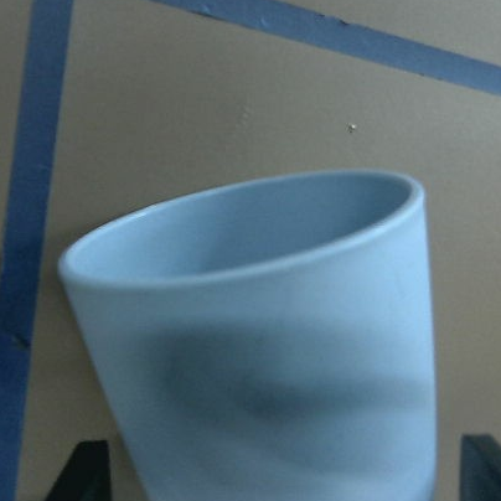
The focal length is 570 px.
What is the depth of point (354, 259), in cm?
13.9
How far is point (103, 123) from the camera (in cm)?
14.8
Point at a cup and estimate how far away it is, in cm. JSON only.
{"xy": [273, 365], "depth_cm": 13.1}
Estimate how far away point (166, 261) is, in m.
0.157
